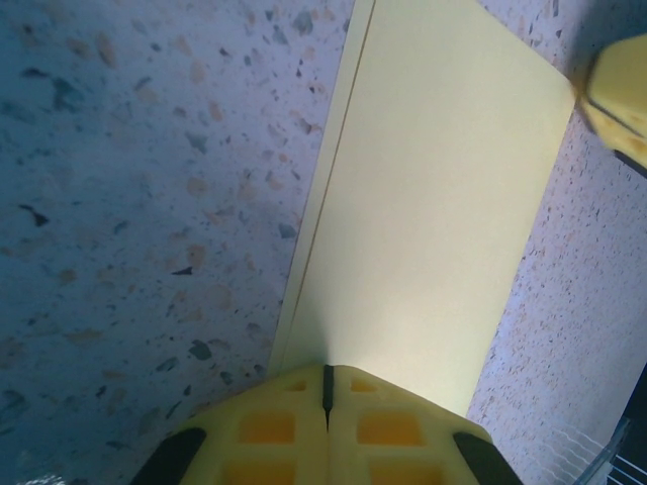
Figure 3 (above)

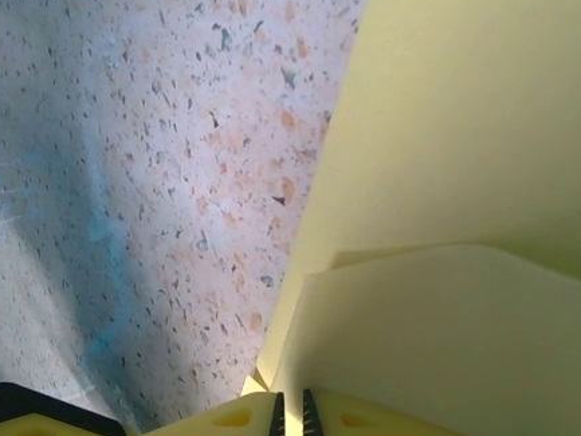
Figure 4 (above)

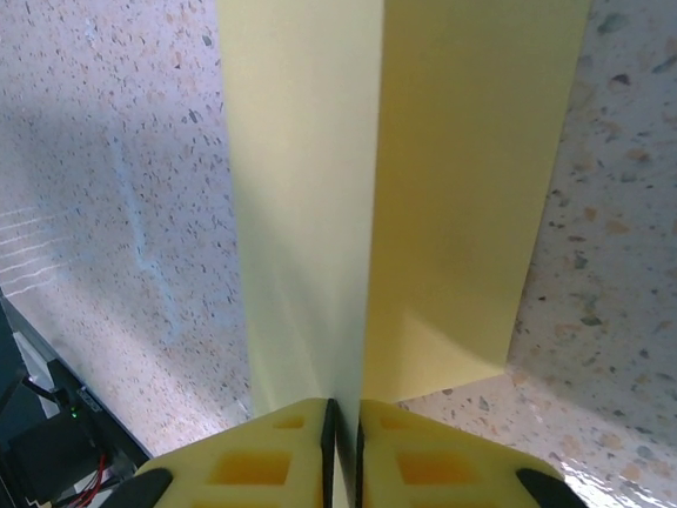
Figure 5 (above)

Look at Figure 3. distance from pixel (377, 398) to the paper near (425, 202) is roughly 0.048 metres
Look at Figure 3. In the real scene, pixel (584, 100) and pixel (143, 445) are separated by 0.147 metres, point to point.
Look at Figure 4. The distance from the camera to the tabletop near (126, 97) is 0.124 metres.
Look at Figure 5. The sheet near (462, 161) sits 0.075 metres from the camera.
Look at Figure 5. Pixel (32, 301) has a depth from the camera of 0.461 metres.
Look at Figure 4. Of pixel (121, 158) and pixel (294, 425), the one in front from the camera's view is pixel (294, 425).
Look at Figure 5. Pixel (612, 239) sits 0.078 metres from the camera.
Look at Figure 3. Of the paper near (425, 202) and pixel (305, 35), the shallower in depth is pixel (305, 35).
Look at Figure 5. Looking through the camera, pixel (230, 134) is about 0.134 metres away.
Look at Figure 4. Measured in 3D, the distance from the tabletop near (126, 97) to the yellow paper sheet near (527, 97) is 0.095 metres.
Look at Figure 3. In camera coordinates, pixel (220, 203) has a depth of 0.064 metres.
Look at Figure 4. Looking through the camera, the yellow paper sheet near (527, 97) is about 0.055 metres away.
